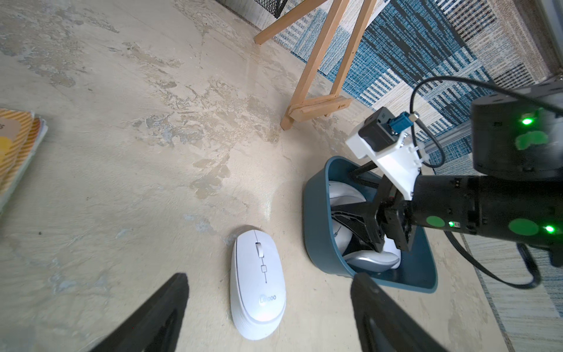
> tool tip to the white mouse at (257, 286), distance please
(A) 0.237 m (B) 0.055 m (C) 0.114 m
C
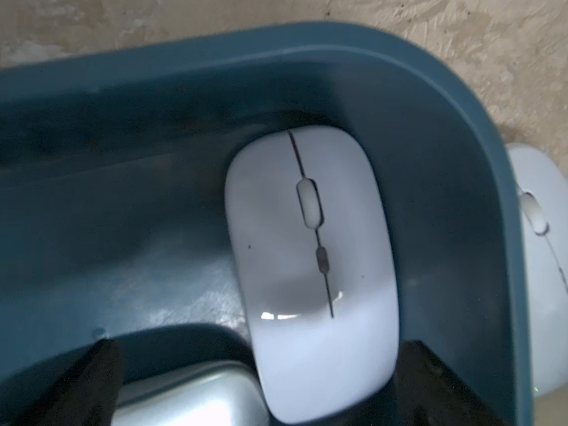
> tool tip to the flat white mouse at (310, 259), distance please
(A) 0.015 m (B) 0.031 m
B
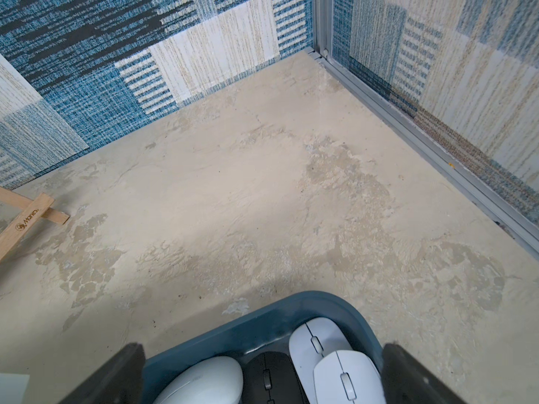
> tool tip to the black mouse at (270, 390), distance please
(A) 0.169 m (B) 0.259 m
A
